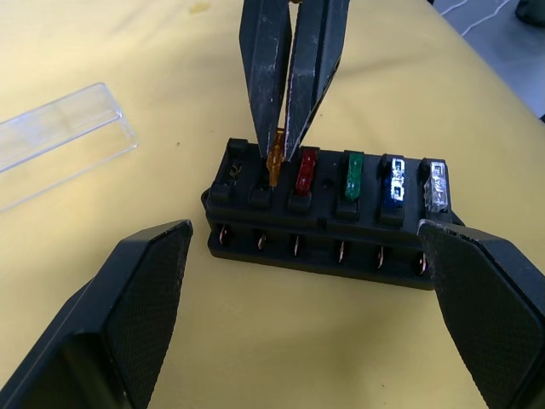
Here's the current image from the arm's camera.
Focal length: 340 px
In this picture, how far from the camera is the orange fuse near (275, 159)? 12.7 cm.
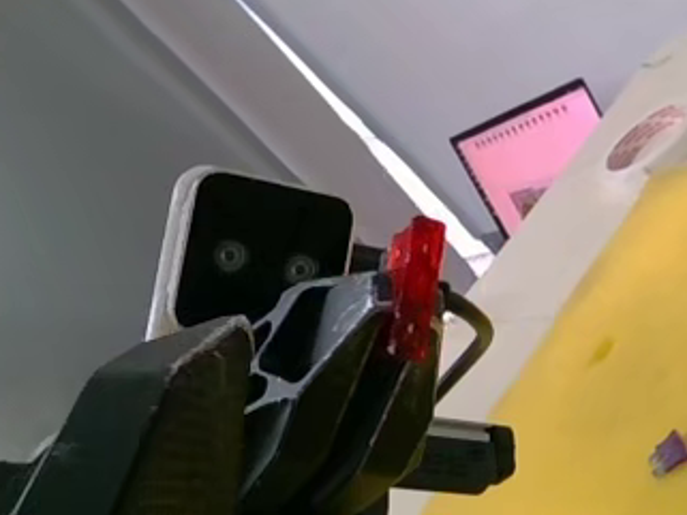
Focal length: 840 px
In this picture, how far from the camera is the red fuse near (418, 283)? 12.3 cm.
